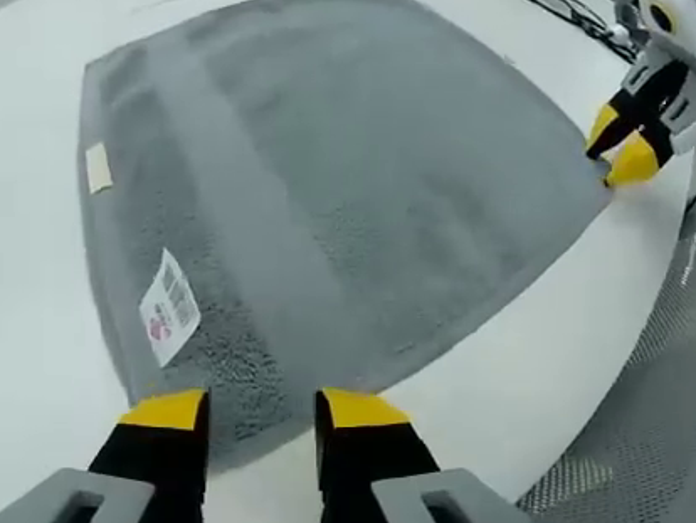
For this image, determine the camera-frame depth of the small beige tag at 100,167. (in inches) 7.1 in
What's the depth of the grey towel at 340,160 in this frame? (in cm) 20.1 cm
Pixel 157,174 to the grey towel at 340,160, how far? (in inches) 4.3 in
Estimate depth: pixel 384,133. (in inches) 8.5 in
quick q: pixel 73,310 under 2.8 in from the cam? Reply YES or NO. NO
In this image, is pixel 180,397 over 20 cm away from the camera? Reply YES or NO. NO
